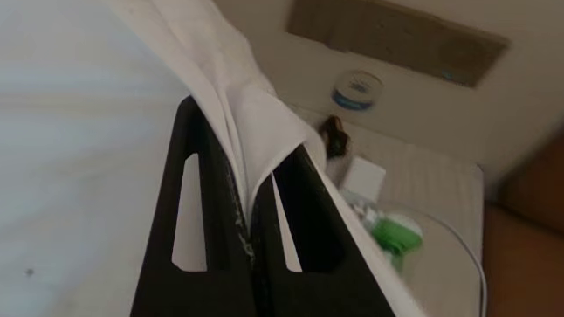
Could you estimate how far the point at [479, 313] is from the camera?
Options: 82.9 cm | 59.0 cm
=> 82.9 cm
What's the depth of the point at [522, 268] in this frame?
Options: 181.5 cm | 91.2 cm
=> 91.2 cm
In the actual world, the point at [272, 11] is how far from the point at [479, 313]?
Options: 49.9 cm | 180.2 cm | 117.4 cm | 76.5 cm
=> 49.9 cm
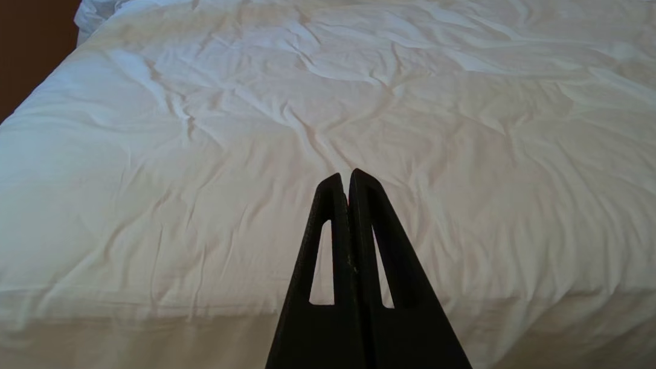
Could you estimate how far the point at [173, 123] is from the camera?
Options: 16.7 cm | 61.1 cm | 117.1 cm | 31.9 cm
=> 61.1 cm
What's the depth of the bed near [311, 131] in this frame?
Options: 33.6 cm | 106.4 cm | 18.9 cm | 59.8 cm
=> 59.8 cm
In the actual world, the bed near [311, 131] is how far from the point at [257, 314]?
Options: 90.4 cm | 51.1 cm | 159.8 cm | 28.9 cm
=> 28.9 cm
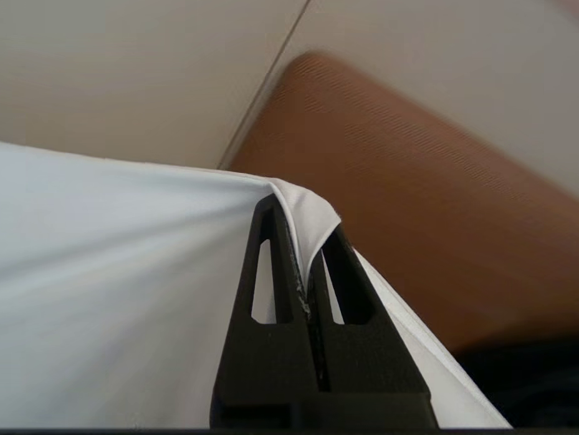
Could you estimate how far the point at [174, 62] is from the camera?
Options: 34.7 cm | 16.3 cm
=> 34.7 cm
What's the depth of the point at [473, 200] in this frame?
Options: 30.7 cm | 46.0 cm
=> 46.0 cm
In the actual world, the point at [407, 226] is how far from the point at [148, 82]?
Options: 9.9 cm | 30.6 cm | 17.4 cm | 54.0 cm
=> 30.6 cm
